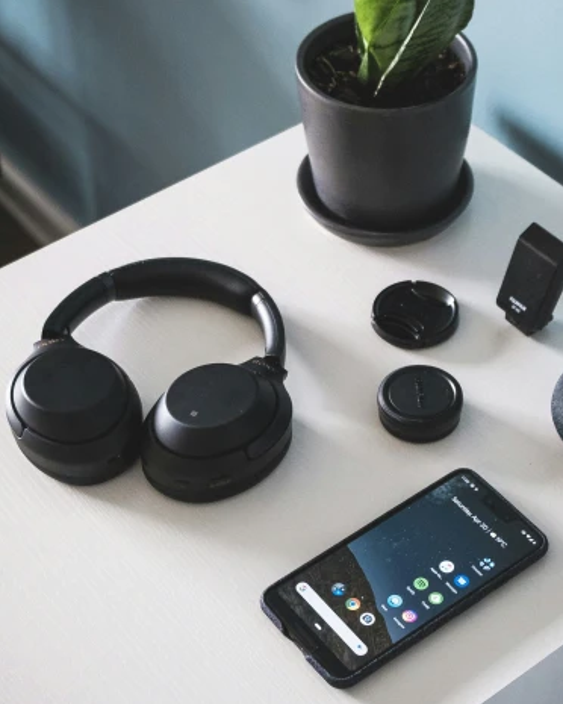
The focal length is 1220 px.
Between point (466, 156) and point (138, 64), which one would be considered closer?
point (466, 156)

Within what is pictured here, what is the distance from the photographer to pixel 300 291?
0.84 metres

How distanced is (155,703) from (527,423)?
0.93ft

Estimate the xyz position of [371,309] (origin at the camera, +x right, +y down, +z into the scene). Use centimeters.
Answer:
(6, -3, 83)

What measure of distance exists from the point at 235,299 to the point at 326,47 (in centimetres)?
20

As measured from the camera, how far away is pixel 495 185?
919 mm

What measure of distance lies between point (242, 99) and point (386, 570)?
0.74 m

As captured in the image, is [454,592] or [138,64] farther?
[138,64]

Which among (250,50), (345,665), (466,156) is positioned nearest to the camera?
(345,665)

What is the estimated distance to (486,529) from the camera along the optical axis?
0.70 m

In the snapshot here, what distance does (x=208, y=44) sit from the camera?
4.30 feet

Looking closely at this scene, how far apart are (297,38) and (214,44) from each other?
0.15 meters

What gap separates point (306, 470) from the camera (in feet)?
2.43

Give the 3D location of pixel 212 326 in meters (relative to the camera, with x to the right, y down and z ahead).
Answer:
(-0.05, -0.02, 0.82)

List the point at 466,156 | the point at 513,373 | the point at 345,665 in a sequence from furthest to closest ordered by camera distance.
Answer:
the point at 466,156 > the point at 513,373 > the point at 345,665

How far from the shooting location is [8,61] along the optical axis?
1.76 m

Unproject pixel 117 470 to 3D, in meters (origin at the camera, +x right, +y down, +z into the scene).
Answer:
(-0.10, 0.07, 0.73)

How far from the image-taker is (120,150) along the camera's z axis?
1.59 m

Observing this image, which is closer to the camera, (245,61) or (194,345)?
(194,345)

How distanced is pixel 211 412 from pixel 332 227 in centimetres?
22

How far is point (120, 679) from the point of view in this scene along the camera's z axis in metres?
0.65

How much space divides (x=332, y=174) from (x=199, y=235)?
11 cm

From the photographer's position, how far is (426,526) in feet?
2.30
